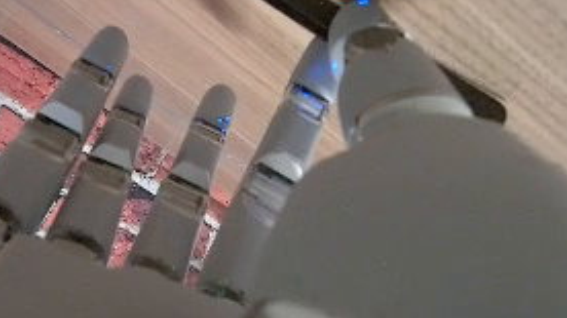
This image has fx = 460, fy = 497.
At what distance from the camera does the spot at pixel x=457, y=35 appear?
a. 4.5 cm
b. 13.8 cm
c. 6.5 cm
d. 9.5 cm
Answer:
b
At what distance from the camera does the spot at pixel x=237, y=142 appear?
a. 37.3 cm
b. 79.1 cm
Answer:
a
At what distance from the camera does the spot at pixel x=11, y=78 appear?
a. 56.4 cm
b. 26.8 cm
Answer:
a
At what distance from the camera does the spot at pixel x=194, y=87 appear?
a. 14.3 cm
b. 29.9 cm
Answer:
b
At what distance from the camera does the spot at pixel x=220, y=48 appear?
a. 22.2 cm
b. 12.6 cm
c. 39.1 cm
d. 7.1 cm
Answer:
a
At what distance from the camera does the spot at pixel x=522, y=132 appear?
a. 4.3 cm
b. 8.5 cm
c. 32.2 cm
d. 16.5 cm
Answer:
d
